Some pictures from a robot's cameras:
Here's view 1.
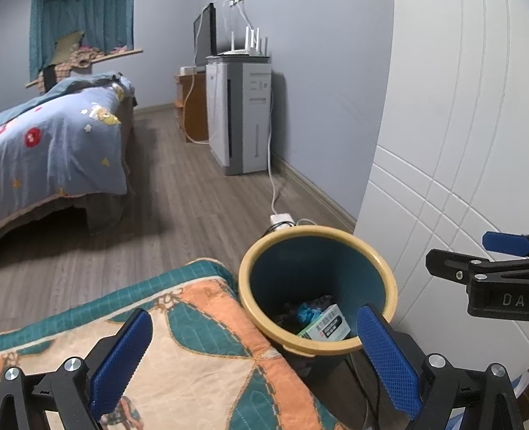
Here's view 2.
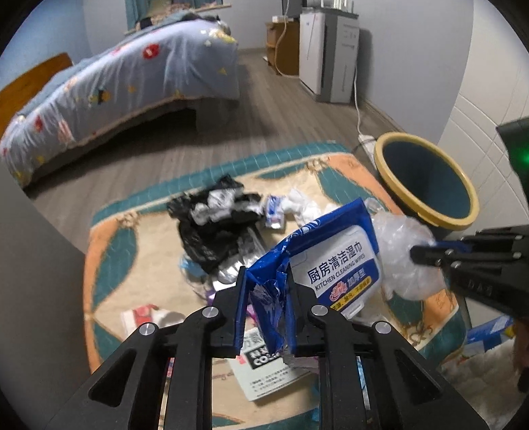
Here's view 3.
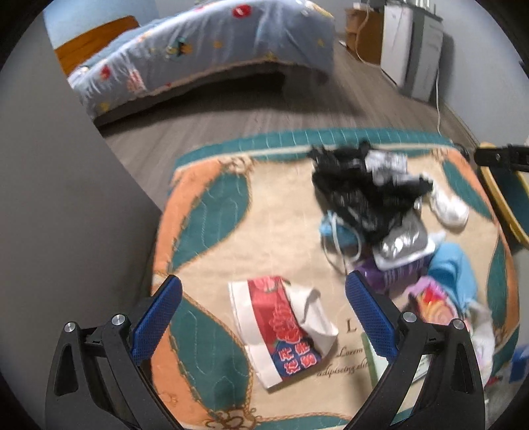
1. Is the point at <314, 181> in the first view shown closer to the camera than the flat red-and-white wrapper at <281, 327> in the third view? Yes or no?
No.
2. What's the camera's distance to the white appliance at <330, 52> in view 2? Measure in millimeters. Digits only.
844
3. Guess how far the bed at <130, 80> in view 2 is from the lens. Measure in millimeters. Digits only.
615
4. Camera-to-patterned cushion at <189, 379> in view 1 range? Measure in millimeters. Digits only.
255
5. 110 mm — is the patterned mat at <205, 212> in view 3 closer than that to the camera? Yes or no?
No.
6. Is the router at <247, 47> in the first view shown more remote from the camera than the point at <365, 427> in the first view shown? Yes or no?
Yes.
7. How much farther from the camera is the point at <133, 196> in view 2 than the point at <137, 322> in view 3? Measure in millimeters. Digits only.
257
